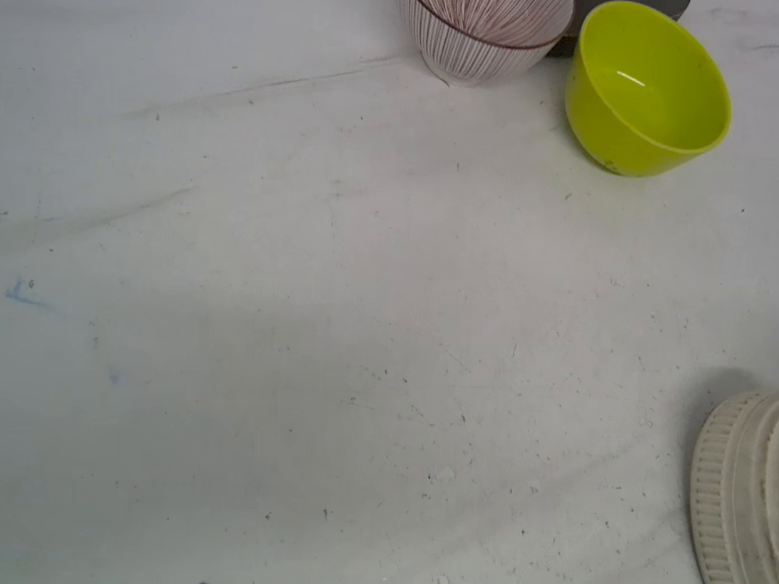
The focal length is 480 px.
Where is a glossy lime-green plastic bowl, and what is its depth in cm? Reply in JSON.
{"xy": [650, 113], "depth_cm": 35.0}
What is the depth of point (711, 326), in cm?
31.8
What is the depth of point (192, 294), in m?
0.22
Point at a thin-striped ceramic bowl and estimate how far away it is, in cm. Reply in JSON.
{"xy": [488, 0], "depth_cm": 31.7}
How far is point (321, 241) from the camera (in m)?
0.25
